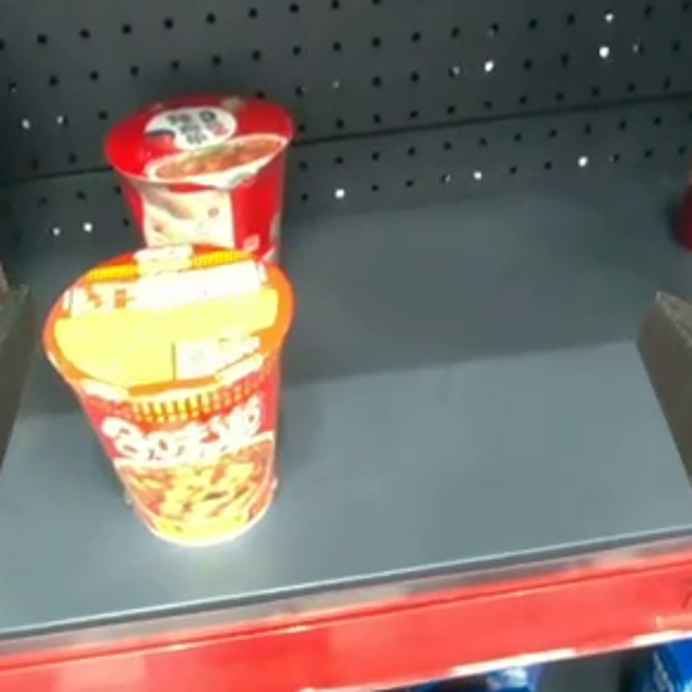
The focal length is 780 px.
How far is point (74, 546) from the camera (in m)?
0.341
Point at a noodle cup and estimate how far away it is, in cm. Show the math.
Location: (195, 150)
Edge pixels: (109, 160), (283, 183)
Size in pixels = √((283 − 109)² + (183 − 160)²) = 176 px
Physical size ≈ 8.9 cm
Depth = focal length × physical size ÷ size in pixels = 780 × 8.9 ÷ 176 = 39.4 cm
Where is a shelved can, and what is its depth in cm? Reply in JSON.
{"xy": [169, 323], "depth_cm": 28.6}
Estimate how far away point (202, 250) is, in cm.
32.3
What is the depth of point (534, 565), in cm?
31.8
